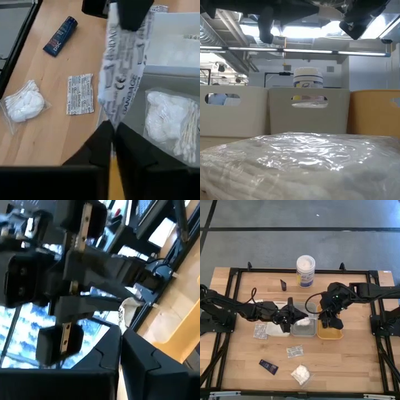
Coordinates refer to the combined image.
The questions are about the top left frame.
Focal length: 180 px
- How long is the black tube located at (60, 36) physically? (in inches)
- about 4.1 inches
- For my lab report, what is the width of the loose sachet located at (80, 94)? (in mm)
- about 55 millimeters
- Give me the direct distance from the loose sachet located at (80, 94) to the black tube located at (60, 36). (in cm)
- about 16.1 centimeters
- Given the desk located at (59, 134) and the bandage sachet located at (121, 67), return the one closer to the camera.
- the bandage sachet
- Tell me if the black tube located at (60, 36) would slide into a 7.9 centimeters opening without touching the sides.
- yep
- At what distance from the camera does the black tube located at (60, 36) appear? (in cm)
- about 43.3 centimeters
